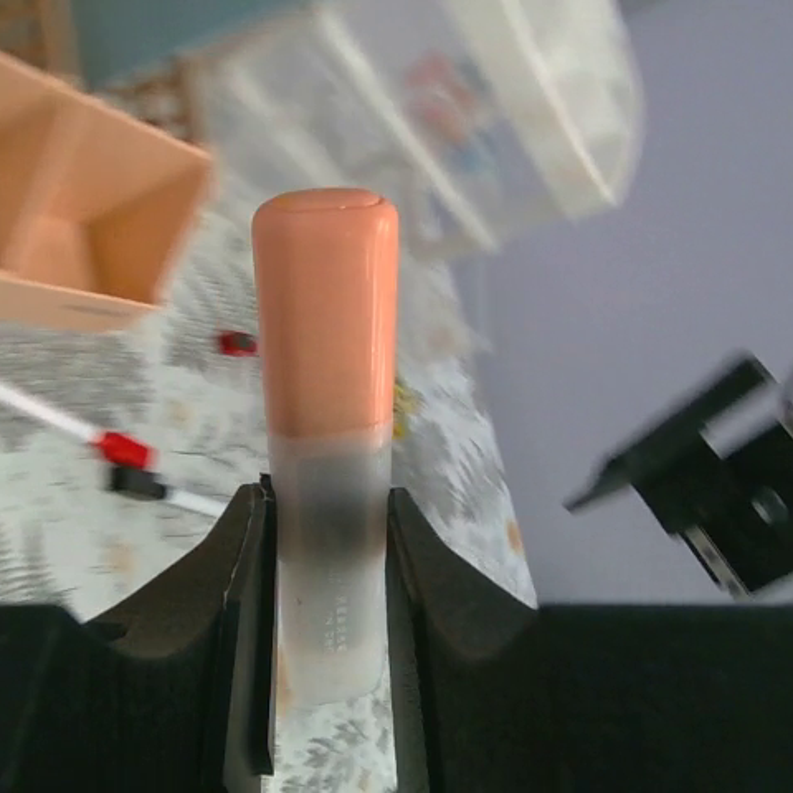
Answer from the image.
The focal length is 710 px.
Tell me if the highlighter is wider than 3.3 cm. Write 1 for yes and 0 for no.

0

